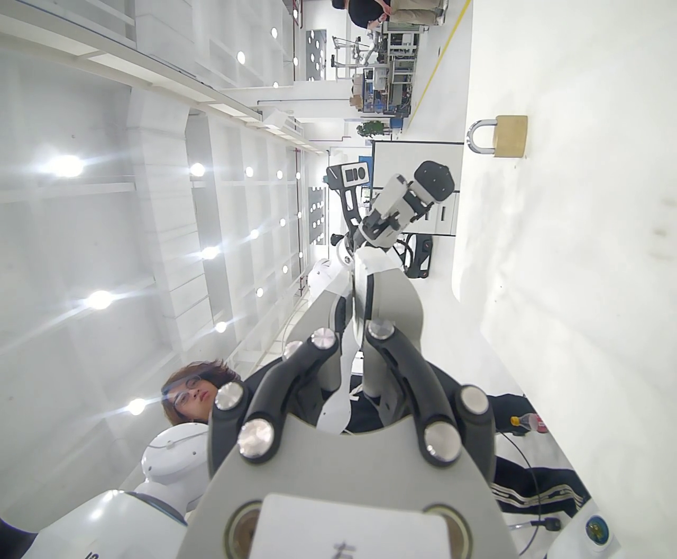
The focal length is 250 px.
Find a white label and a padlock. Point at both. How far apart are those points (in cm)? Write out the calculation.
White label: pixel (294, 526), depth ≈ 4.3 cm
Padlock: pixel (509, 142), depth ≈ 27.3 cm
Difference across the image ≈ 27.4 cm
Depth difference = 27.3 − 4.3 = 23.0 cm
Distance = √(difference across the image² + depth difference²) = √(27.4² + 23.0²) = 35.8 cm
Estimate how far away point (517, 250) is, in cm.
28.8
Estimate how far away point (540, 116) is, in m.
0.242
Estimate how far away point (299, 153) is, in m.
5.801
